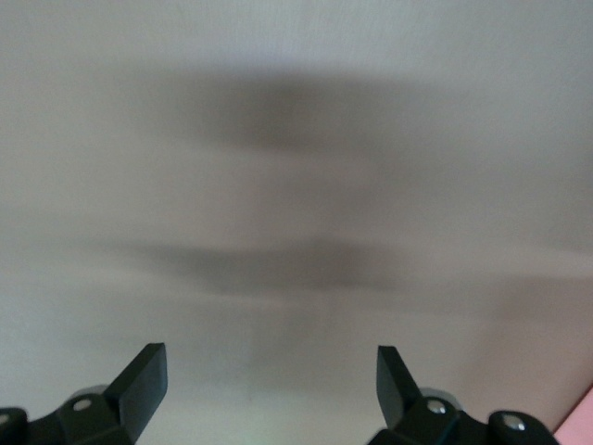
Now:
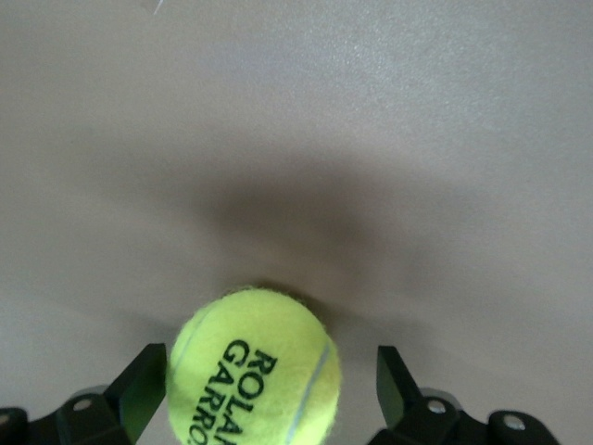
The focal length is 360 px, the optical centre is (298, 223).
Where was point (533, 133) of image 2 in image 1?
[54, 18]
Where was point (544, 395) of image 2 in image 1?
[199, 230]
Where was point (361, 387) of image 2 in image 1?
[76, 263]
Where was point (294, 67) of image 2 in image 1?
out of view
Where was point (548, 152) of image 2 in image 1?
[76, 32]
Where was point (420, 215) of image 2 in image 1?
[21, 115]
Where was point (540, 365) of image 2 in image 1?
[182, 208]
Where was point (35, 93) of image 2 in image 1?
out of view
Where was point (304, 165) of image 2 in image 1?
out of view
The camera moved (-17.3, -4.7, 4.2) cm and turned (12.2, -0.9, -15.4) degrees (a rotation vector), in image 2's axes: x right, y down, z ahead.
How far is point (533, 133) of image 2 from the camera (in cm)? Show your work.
Match in image 1: (54, 18)
Lens distortion: small
With the camera's turn undone = (54, 18) rotated by (-12.2, 0.9, 15.4) degrees = (133, 62)
Parallax in x = 133 - 533 = -400 px
Pixels from centre = 133 - 298 = -165 px
Depth = (focal length · move right - pixels from centre · move ahead) / parallax = (360 · (-17.3) - (-165) · 4.2) / (-400) = (-6228 - (-693)) / (-400) = -5535 / (-400) = 13.8 cm
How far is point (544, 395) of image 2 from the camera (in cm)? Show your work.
Match in image 1: (199, 230)
Lens distortion: small
With the camera's turn undone = (199, 230) rotated by (-12.2, 0.9, 15.4) degrees = (195, 280)
Parallax in x = 195 - 544 = -349 px
Pixels from centre = 195 - 298 = -103 px
Depth = (focal length · move right - pixels from centre · move ahead) / parallax = (360 · (-17.3) - (-103) · 4.2) / (-349) = (-6228 - (-432.6)) / (-349) = -5795.4 / (-349) = 16.6 cm
